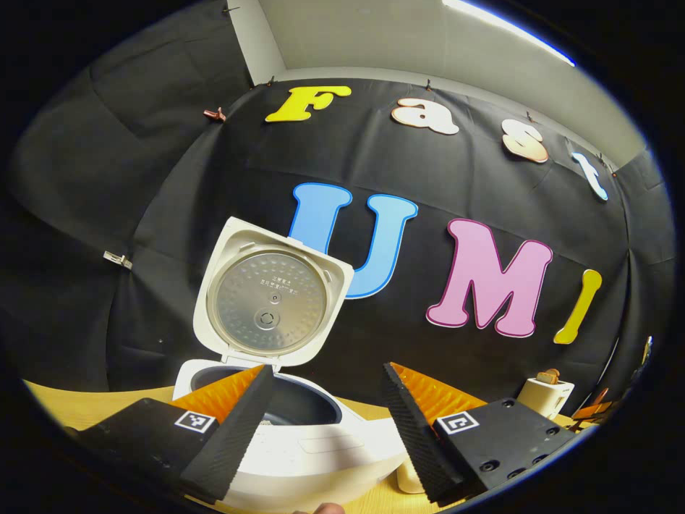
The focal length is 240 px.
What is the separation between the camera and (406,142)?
63.6 centimetres

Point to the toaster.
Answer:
[545,396]

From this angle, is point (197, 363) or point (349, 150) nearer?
point (197, 363)

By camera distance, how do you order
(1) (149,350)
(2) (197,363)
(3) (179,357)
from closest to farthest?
(2) (197,363), (1) (149,350), (3) (179,357)

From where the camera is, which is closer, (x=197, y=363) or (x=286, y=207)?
(x=197, y=363)

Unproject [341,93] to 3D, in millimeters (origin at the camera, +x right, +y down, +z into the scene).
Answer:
(7, -783, 747)

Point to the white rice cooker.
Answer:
[315, 453]

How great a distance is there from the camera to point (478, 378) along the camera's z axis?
19.64 inches

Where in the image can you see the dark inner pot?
(301,405)

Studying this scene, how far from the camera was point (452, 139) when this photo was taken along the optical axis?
24.39 inches

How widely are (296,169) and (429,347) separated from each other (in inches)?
27.15

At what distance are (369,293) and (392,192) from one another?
1.024 feet

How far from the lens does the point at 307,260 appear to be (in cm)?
39.6

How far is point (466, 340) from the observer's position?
514mm

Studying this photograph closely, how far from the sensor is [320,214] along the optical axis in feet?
1.98

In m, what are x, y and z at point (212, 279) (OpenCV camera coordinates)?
(-0.201, 0.038, 0.316)

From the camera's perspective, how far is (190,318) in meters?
0.61

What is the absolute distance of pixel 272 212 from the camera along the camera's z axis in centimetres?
63.0

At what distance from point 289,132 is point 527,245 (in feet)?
2.88

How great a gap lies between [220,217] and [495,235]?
0.81 metres
